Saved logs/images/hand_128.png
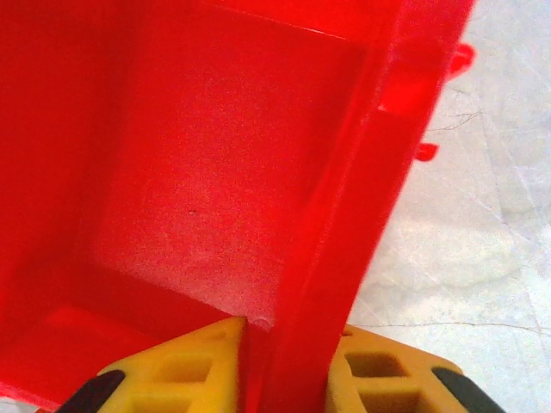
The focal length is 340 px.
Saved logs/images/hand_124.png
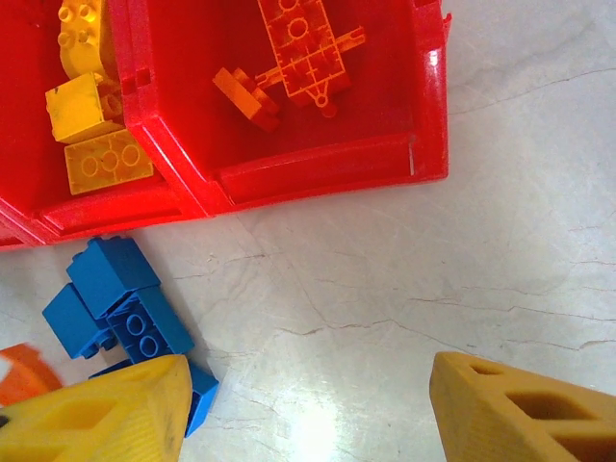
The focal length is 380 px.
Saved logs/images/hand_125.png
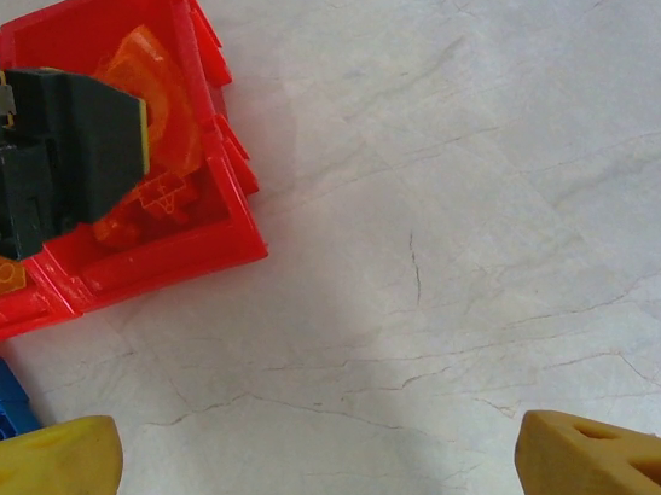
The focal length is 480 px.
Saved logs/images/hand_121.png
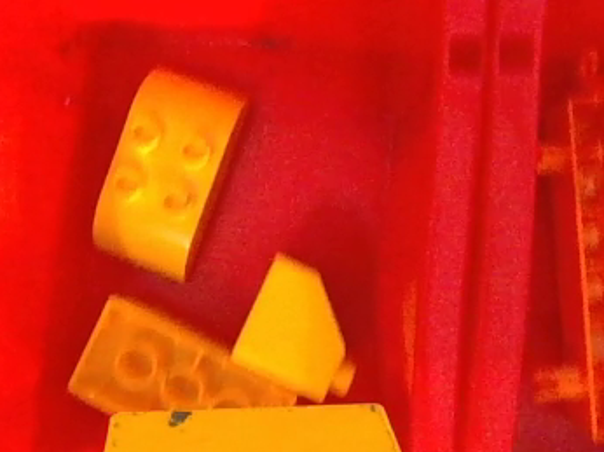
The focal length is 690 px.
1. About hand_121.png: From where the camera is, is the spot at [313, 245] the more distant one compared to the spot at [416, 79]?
yes
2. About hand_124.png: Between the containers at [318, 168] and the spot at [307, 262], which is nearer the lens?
the containers at [318, 168]
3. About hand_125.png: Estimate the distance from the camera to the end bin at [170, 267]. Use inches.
10.4 inches
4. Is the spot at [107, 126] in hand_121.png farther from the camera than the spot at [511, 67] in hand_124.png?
yes
